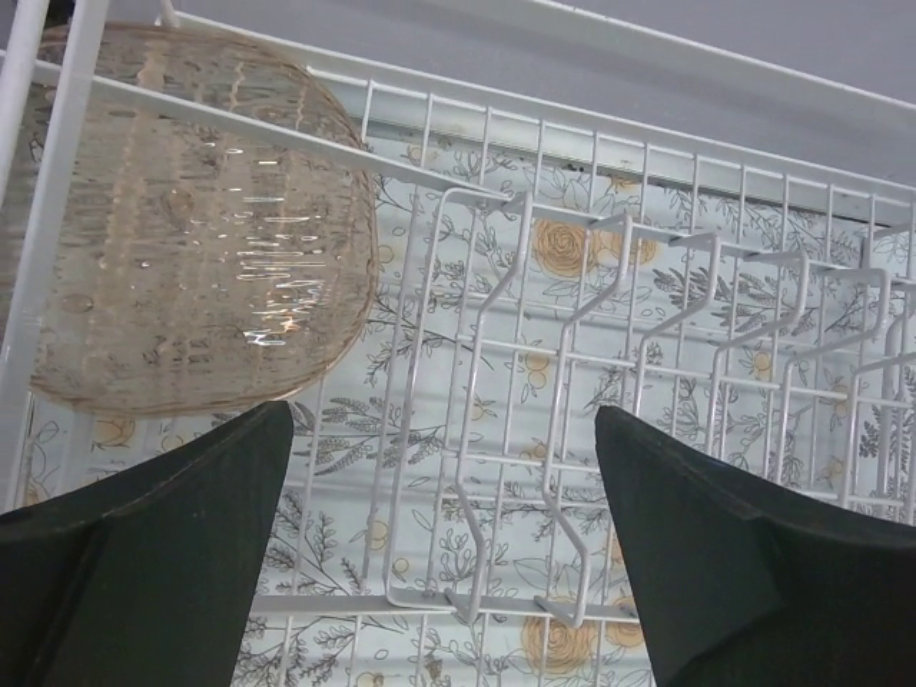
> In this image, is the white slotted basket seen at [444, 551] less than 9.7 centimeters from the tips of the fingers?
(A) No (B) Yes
A
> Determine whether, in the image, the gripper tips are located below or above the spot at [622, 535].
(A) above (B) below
A
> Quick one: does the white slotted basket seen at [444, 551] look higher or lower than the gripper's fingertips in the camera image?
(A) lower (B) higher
A
